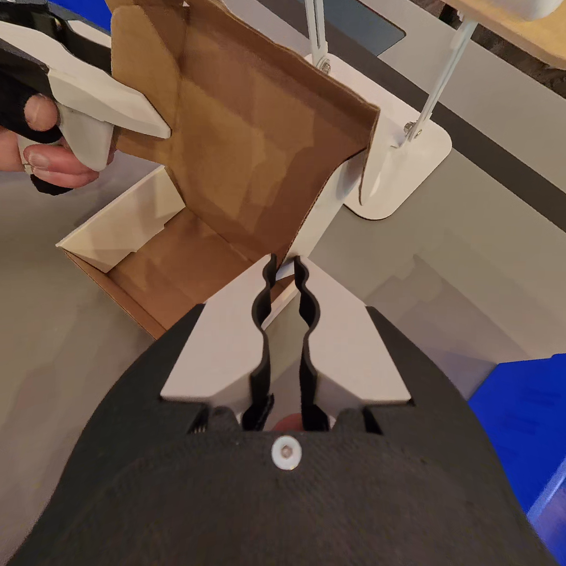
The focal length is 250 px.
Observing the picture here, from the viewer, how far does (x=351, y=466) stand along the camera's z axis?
0.05m

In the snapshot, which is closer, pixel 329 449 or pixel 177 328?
pixel 329 449

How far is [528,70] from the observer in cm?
134.2

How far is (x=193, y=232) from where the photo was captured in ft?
0.82

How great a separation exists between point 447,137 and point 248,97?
280 millimetres

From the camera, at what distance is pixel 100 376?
21.5 cm

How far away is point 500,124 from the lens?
0.31 metres

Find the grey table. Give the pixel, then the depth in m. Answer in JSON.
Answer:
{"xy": [438, 258], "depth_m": 0.256}

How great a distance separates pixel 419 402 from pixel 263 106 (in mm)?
154

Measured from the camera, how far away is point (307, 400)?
210 millimetres

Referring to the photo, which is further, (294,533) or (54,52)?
(54,52)

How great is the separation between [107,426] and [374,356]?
71 millimetres

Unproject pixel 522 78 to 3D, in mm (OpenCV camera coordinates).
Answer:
(331, -283, 338)

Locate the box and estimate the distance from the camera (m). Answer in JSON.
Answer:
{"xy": [239, 140], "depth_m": 0.158}

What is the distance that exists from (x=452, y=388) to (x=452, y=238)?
25.2 cm

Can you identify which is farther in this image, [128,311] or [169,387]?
[128,311]

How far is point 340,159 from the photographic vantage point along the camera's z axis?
0.12 meters

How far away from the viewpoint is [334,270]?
0.25m

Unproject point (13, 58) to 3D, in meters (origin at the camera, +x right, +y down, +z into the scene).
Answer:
(-0.130, -0.108, 0.121)
